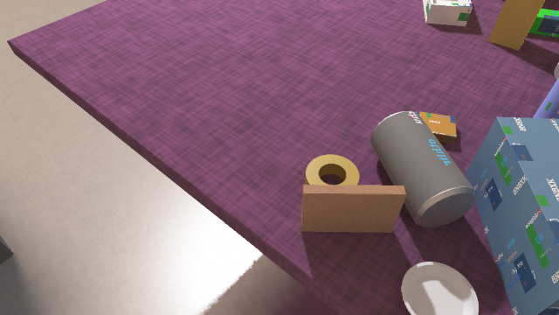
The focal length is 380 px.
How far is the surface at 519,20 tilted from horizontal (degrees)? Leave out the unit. 90
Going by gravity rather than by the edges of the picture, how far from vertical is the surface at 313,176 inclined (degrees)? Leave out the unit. 90
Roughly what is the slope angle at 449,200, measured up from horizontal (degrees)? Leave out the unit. 89
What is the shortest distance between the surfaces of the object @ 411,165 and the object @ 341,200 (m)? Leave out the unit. 0.014
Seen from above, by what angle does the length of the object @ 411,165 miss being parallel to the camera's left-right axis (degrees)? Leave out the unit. 77
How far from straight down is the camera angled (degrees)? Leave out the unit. 42
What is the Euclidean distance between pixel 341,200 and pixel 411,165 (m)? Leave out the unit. 0.088
